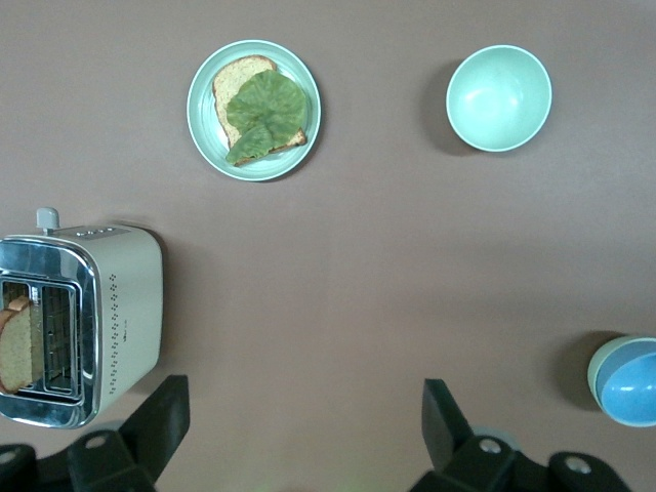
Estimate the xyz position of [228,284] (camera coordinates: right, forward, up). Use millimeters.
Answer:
(-168, 648, -55)

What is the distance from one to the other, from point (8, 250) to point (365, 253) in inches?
18.37

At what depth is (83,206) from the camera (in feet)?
2.117

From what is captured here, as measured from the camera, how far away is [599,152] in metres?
0.569

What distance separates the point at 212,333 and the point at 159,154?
30.2 cm

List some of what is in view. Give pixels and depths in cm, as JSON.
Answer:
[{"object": "blue bowl", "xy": [626, 384], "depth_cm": 57.5}, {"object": "green bowl", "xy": [596, 369], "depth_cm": 57.7}]

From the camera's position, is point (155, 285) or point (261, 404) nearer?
point (155, 285)

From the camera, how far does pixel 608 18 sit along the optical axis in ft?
1.777

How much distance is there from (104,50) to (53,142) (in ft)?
0.550

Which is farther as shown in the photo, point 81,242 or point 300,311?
point 300,311

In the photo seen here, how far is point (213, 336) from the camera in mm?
665

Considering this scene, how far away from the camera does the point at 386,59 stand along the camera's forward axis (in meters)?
0.573

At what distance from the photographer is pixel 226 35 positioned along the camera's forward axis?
58.5 cm

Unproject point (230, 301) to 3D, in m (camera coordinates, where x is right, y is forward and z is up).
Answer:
(-0.166, 0.653, -0.085)

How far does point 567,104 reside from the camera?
0.562 metres

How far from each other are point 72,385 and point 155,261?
0.198 meters

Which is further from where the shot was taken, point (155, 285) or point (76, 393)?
point (155, 285)

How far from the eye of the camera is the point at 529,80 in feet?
1.745
